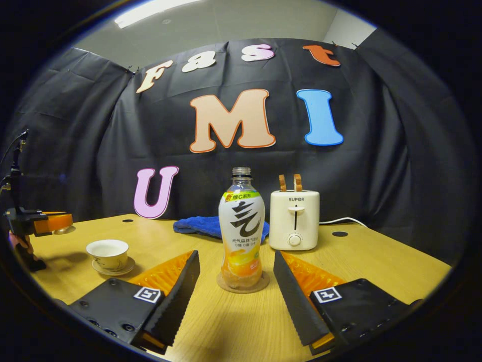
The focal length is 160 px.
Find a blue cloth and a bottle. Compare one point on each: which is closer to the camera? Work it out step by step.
Blue cloth: pixel (202, 225), depth ≈ 47.0 cm
Bottle: pixel (242, 209), depth ≈ 19.9 cm
Depths: 19.9 < 47.0
Closer: bottle
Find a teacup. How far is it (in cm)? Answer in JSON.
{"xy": [112, 249], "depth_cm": 21.3}
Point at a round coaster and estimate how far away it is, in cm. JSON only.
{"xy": [264, 279], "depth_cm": 24.7}
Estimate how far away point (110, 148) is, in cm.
80.8
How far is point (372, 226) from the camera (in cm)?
50.3
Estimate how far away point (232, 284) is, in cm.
21.9
